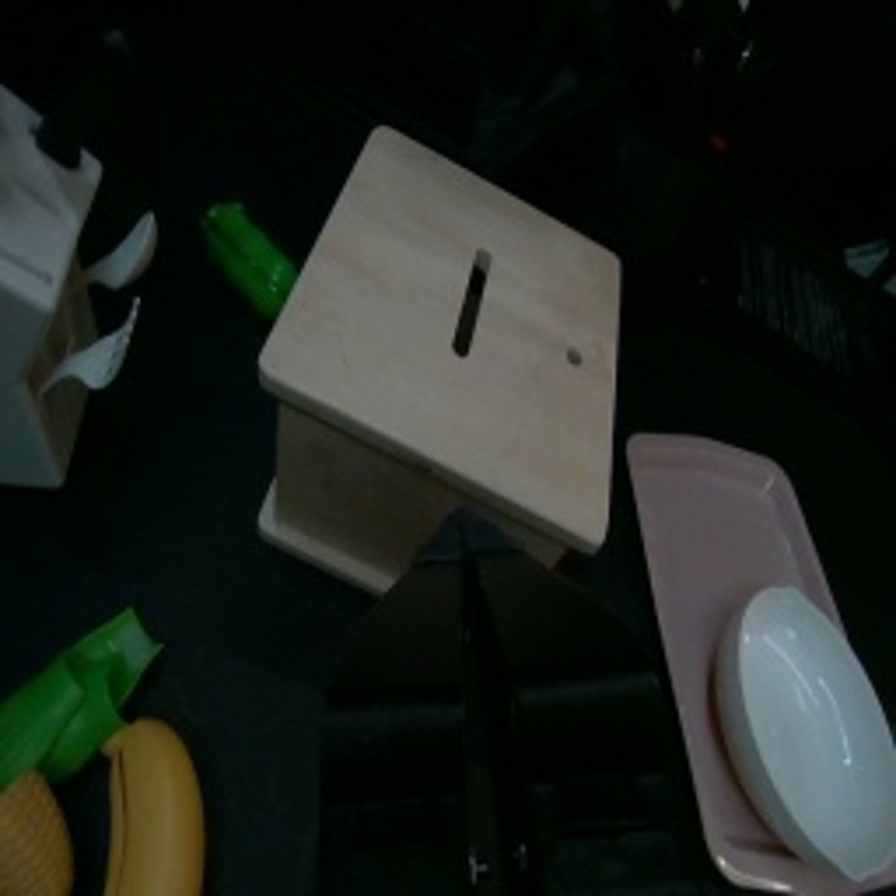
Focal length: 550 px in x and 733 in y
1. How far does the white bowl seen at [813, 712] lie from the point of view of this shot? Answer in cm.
31.9
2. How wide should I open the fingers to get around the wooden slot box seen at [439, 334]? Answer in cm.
14.8
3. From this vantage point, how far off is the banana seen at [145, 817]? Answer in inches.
8.3
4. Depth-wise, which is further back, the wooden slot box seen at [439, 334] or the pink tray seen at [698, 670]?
pink tray
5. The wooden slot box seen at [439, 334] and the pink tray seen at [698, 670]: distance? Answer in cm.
22.2
